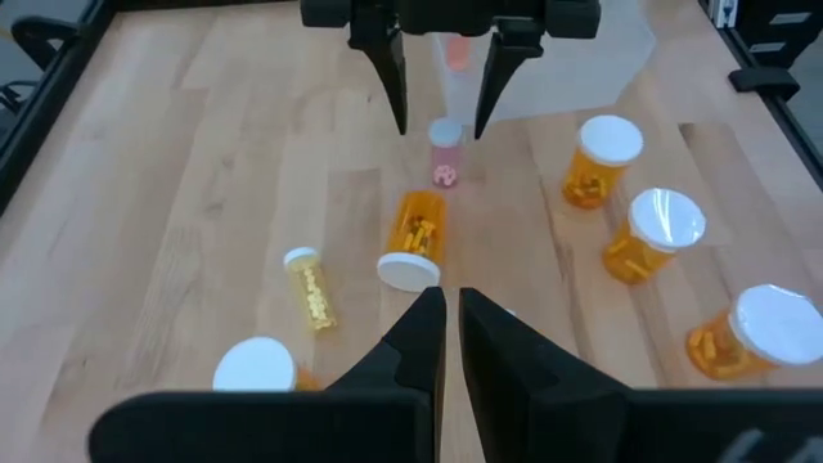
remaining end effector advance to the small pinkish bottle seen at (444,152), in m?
About 0.231 meters, forward only.
